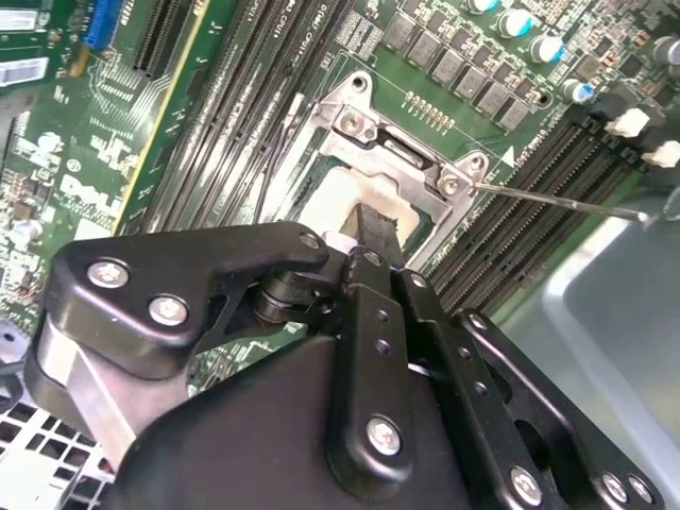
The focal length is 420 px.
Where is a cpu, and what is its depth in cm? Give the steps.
Location: (319, 196)
Edges: (309, 198), (414, 208)
Apparent span = √((414 − 309)² + (208 − 198)²) = 105 px
True span ≈ 4.3 cm
Depth = focal length × true span / apparent span = 420 × 4.3 / 105 = 17.2 cm
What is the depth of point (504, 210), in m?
0.179
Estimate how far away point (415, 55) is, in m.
0.149
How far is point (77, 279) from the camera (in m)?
0.064
